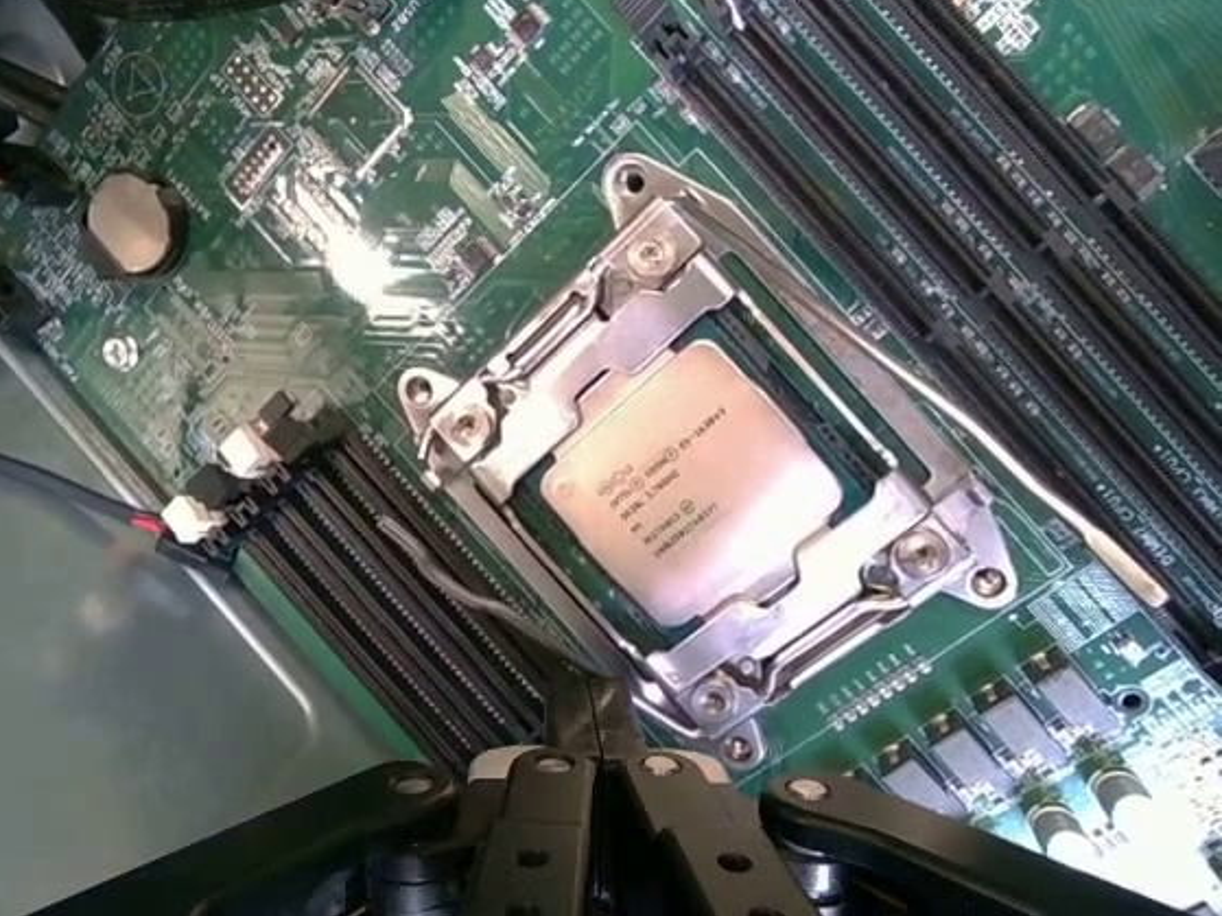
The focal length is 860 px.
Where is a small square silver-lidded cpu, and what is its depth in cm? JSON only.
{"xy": [694, 488], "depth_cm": 15.2}
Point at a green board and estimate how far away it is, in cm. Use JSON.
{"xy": [466, 123], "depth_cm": 15.7}
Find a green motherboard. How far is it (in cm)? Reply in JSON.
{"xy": [388, 156], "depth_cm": 16.2}
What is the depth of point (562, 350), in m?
0.16
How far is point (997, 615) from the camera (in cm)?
15.1
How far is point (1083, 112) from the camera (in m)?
0.13
